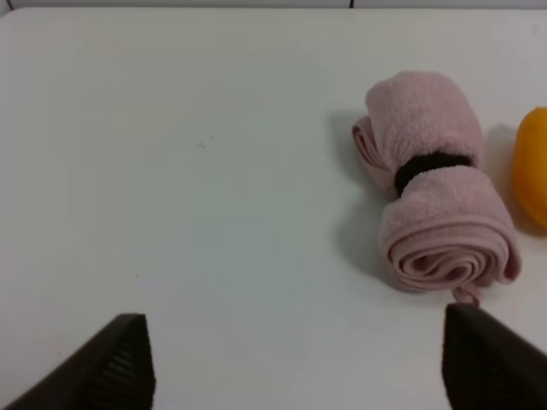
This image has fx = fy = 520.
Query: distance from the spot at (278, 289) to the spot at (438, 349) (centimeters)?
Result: 12.3
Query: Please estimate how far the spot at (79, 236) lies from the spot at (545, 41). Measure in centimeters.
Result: 52.7
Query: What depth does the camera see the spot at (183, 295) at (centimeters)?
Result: 39.9
